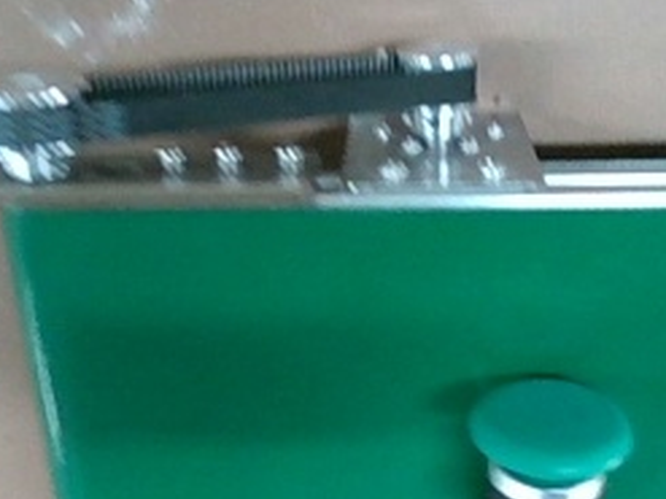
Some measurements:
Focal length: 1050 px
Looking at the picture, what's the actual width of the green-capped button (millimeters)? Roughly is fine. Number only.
28
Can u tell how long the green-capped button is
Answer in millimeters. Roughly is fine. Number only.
41
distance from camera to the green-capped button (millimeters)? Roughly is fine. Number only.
263
